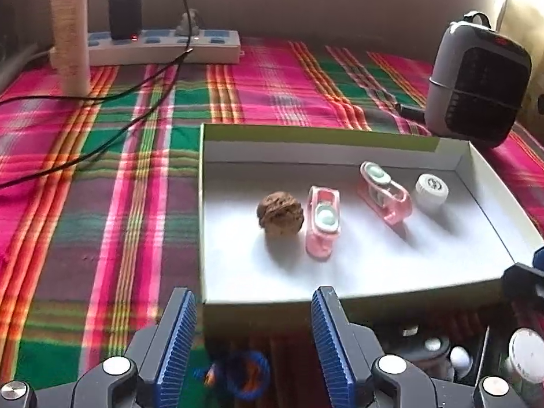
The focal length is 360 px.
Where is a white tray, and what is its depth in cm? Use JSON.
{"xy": [447, 257], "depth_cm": 22.4}
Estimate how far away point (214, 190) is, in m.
0.249
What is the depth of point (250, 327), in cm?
16.3
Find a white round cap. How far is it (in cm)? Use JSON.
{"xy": [530, 357], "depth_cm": 13.6}
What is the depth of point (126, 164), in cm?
26.2
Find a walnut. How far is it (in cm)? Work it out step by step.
Position in the image: (280, 213)
Opposite edges: (257, 214), (303, 212)
Size in pixels = √((303 - 257)² + (214 - 212)²) = 46 px
Real size ≈ 2.8 cm
Distance from the camera = focal length × real size / size in pixels = 360 × 2.8 / 46 = 21.9 cm
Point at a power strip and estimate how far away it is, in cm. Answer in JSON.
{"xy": [158, 46], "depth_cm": 40.3}
